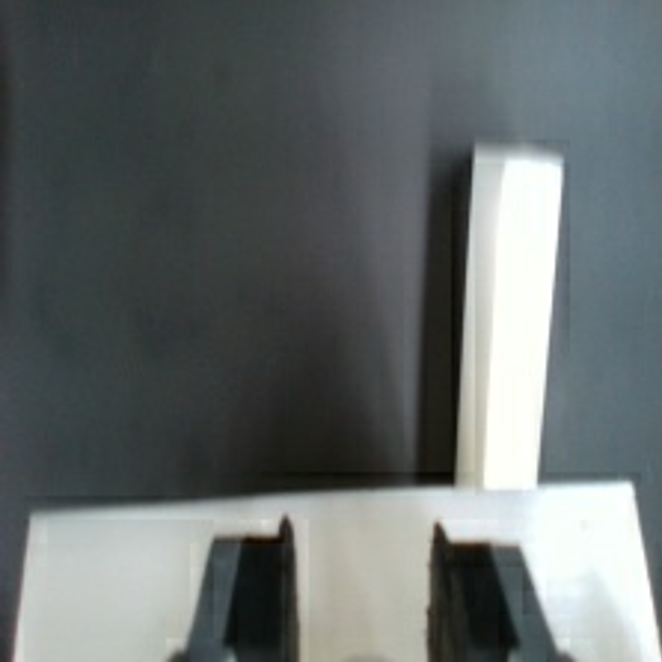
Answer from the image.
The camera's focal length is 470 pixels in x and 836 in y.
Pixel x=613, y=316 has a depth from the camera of 20.1 centimetres.
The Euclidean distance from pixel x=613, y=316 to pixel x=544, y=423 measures 3.8 centimetres.
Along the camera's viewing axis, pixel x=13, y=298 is 18.4 centimetres out.
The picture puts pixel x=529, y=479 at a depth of 17.6 centimetres.
